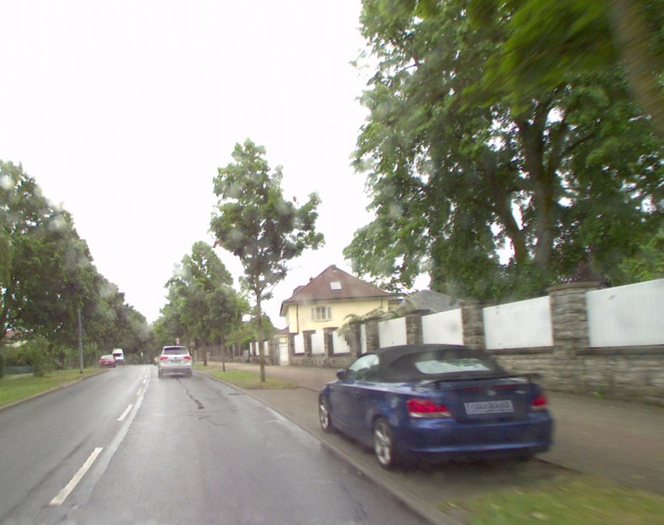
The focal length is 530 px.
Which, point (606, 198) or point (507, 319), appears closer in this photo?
point (507, 319)

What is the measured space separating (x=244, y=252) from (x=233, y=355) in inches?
1587

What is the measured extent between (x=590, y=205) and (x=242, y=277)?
1353cm

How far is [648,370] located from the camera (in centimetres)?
1016

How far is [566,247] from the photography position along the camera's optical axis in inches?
1091

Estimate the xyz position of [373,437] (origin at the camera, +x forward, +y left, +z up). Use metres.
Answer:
(6.67, -0.47, -2.11)

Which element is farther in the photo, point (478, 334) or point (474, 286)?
point (474, 286)

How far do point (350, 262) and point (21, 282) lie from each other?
1779 cm

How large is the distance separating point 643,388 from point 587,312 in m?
1.99

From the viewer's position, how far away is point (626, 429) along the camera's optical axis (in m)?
8.03

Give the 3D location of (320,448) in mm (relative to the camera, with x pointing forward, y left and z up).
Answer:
(7615, 191, -2624)

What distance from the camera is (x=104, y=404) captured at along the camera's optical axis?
12753 mm

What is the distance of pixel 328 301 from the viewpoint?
2397 inches

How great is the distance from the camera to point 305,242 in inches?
819

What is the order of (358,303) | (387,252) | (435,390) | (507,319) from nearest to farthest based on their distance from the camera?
(435,390) < (507,319) < (387,252) < (358,303)

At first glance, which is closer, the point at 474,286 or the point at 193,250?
the point at 474,286

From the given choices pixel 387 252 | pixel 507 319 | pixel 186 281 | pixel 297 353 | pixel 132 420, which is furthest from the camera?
pixel 186 281

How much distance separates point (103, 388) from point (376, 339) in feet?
34.7

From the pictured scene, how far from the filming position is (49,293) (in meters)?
25.9

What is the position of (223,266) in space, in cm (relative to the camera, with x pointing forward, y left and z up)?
(4112, 854, -27)

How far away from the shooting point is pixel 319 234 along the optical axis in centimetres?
2008

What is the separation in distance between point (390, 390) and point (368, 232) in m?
19.3

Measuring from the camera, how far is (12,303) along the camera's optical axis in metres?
23.8
